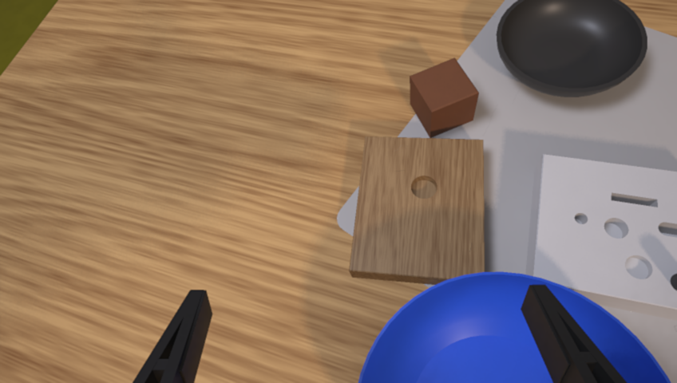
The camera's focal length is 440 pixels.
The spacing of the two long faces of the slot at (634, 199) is 5 millimetres.
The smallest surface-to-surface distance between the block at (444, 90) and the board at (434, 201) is 9 millimetres.
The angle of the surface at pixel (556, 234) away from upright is 90 deg.
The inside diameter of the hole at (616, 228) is 12 millimetres.
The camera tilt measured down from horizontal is 63 deg.
